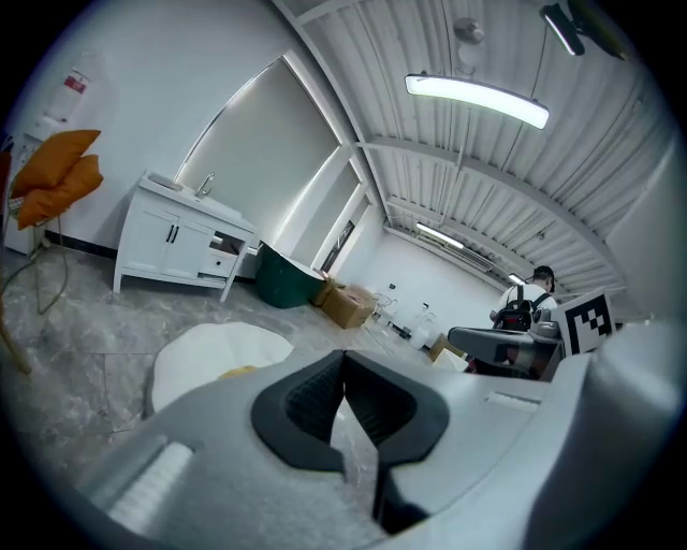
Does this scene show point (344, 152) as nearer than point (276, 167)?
No

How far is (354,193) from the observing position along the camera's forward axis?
289.5 centimetres

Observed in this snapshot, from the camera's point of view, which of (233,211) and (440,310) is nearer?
(233,211)

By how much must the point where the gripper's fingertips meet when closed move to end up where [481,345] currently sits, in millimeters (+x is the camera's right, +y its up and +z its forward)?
(135, -20, 21)

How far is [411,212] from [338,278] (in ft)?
7.422

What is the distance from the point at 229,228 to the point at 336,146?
193.0 cm

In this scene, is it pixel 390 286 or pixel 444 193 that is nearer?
pixel 444 193

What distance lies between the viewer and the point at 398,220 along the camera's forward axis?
166.53 inches

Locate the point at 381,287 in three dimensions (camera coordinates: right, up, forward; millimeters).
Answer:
(1127, -369, 4642)

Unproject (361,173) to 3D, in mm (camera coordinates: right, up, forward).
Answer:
(333, 1821, 2650)

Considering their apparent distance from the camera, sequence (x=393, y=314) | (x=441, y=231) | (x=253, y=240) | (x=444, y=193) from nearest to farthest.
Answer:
(x=253, y=240), (x=444, y=193), (x=441, y=231), (x=393, y=314)

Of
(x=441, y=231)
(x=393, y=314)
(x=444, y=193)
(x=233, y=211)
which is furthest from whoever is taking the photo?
(x=393, y=314)

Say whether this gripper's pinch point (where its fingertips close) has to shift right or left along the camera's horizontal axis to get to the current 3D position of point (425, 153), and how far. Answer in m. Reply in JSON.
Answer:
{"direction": "right", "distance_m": 1.029}

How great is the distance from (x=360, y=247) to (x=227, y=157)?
3.318 m

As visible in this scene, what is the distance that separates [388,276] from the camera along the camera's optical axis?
4615mm

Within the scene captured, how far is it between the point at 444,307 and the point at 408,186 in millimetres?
3191

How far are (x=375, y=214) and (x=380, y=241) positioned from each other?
1.192 metres

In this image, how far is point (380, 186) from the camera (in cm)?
298.8

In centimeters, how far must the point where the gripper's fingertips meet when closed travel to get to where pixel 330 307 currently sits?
258.2

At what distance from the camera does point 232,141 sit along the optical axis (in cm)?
106.4

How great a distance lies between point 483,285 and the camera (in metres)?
3.590

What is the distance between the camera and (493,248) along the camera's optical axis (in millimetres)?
2483

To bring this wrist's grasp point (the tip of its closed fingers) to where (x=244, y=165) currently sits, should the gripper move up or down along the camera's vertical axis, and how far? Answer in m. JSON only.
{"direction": "up", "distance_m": 1.126}

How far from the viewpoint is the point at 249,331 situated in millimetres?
924

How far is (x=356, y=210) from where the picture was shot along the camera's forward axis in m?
3.461

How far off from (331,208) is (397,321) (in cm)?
344.6

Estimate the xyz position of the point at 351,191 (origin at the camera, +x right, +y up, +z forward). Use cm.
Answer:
(16.4, 154.0, 283.3)
